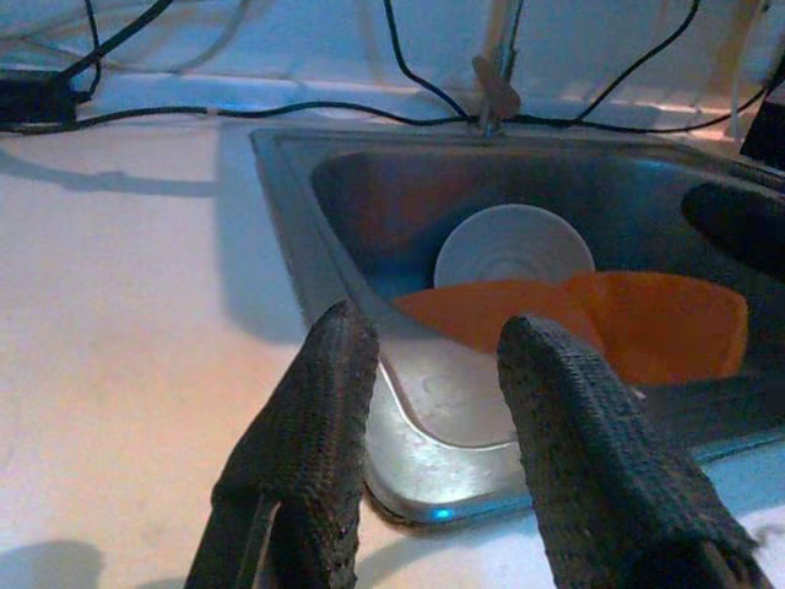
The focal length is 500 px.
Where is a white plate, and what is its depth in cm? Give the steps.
Pixel: (503, 242)
Endpoints: (443, 246), (584, 241)
Apparent size = sqrt((584 - 443)^2 + (246 - 241)^2) = 141 px
True size: about 15.2 cm
Depth = focal length * true size / apparent size = 500 * 15.2 / 141 = 53.9 cm
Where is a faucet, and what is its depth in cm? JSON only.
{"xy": [503, 101], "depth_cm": 52.1}
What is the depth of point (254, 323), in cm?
21.3
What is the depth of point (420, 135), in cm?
54.5
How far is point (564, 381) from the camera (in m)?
0.074
